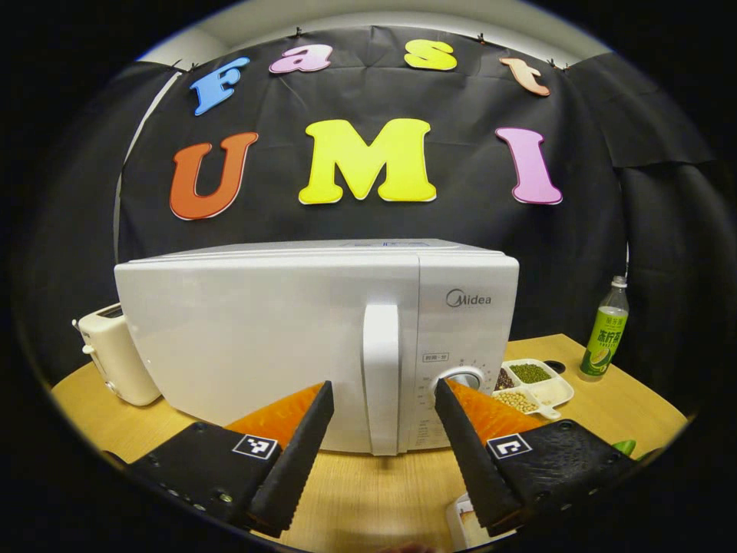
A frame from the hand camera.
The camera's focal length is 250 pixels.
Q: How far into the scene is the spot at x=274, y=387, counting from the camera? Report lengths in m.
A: Around 0.167 m.
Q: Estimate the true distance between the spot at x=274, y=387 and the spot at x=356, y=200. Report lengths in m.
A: Around 0.497 m.
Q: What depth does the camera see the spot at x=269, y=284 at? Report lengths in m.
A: Around 0.150 m.
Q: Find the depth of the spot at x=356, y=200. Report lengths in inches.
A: Around 21.9 in.
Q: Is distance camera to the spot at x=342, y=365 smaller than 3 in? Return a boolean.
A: False
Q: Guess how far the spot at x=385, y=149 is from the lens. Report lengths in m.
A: Around 0.541 m.
